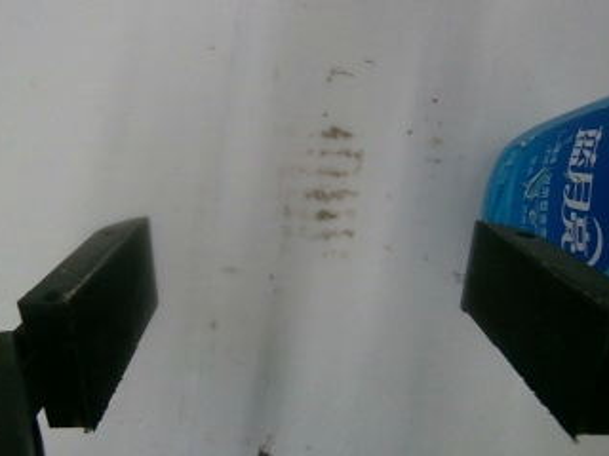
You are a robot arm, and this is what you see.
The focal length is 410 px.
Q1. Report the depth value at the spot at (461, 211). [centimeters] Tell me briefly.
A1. From the lens, the spot at (461, 211) is about 23.1 cm away.

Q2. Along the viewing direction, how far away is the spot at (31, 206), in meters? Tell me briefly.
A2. From the viewpoint of this photo, the spot at (31, 206) is 0.223 m away.

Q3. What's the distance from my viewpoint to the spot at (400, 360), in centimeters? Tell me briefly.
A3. The depth of the spot at (400, 360) is 22.8 cm.

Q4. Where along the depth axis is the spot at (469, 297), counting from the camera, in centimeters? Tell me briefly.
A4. From where the picture was taken, the spot at (469, 297) is about 11.1 cm away.

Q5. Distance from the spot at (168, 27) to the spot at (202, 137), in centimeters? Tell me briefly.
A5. Taking depth into account, the spot at (202, 137) and the spot at (168, 27) are 6.6 cm apart.

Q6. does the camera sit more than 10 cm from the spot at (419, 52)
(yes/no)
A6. Yes.

